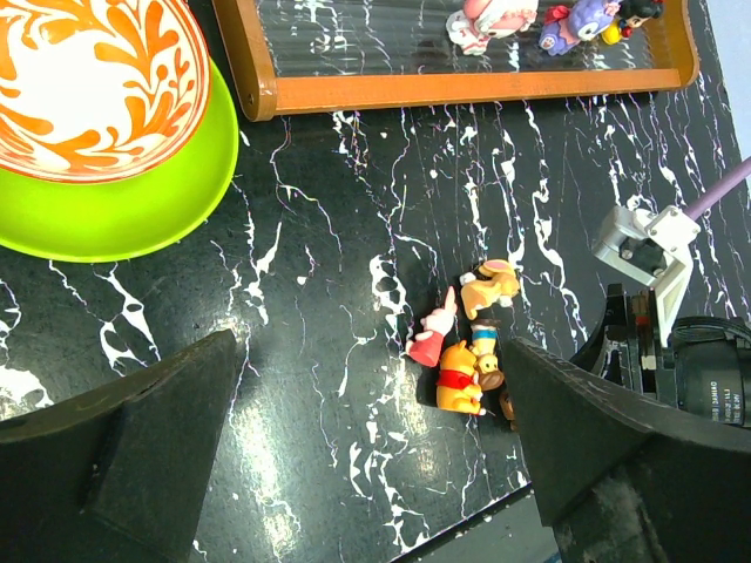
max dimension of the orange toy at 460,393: 45mm.
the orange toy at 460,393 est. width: 29mm.
